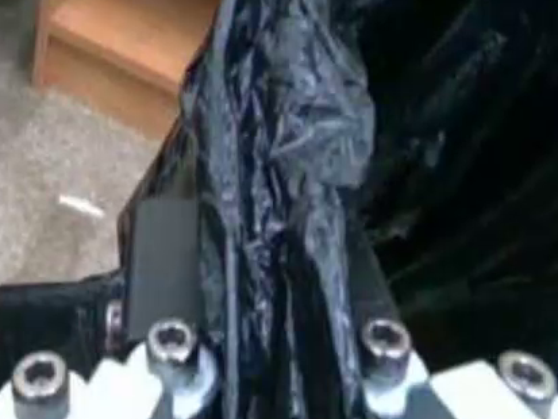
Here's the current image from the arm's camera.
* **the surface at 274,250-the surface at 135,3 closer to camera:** surface at 274,250
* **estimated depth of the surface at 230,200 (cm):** 11.1
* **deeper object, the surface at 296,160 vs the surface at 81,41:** surface at 81,41
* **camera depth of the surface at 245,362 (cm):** 10.0
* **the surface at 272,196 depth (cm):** 11.1
